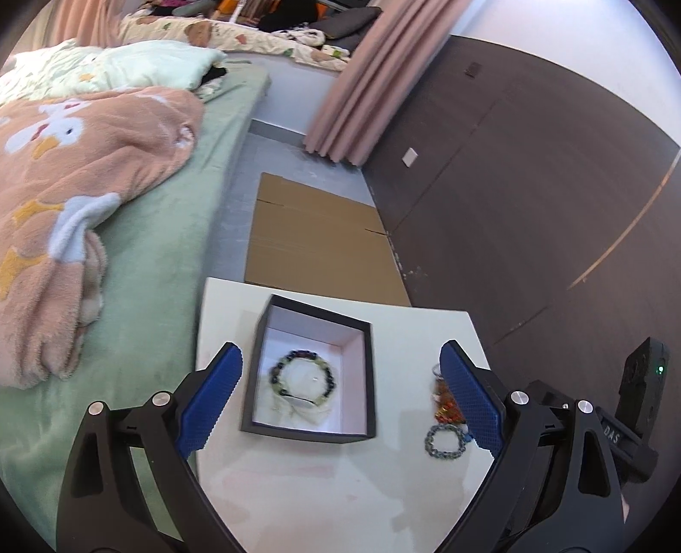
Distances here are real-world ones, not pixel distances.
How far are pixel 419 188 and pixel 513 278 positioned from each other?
0.676m

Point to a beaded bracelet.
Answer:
(303, 376)

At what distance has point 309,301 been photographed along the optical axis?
1.051 ft

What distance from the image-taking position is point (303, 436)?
184 mm

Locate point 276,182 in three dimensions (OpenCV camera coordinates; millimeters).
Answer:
(-321, -466, 1233)

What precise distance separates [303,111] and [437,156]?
0.887 meters

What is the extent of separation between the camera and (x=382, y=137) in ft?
5.204

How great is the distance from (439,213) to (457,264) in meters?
0.262

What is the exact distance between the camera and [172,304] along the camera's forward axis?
23.5 cm

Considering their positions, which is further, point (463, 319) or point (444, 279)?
point (444, 279)

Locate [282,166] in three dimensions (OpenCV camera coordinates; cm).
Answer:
(-32.4, -61.2, 135.5)

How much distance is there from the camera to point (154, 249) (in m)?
0.255

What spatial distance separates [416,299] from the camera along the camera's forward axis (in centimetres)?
110.5

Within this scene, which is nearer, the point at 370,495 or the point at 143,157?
the point at 370,495

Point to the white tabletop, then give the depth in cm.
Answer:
[322, 490], 18.7 cm

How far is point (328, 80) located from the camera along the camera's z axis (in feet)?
4.151

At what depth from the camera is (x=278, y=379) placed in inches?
9.33

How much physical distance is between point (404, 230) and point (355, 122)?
2.372ft

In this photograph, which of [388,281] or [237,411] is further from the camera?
[388,281]
